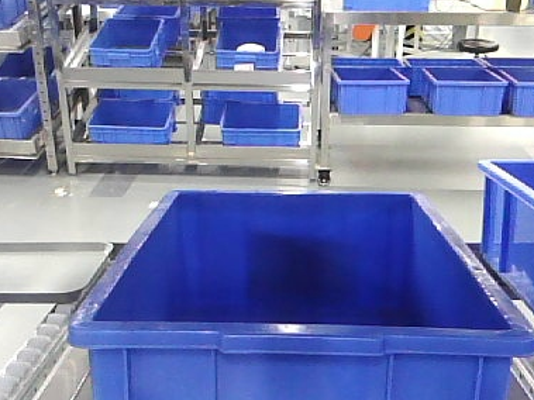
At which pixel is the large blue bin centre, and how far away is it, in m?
(248, 345), 0.510 m
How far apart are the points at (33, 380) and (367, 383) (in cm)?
47.9
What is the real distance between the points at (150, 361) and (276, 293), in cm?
46.8
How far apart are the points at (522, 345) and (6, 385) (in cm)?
58.4
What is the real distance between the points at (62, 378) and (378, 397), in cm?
38.1
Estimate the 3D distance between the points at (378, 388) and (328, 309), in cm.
44.5
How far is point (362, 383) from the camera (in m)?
0.541
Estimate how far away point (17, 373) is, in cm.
83.5
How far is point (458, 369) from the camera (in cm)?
53.4
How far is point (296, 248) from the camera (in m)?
0.976
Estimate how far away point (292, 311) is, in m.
0.986
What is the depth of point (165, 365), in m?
0.538
